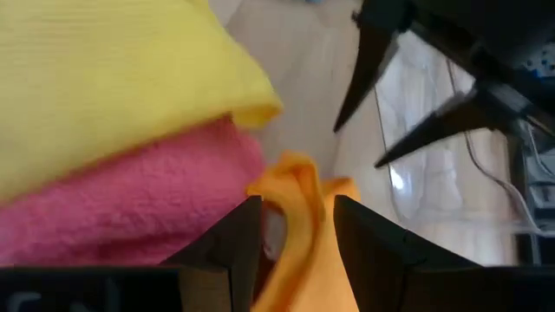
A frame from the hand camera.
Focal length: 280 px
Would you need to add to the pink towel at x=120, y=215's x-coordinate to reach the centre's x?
yes
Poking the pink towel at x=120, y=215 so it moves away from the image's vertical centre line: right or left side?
right
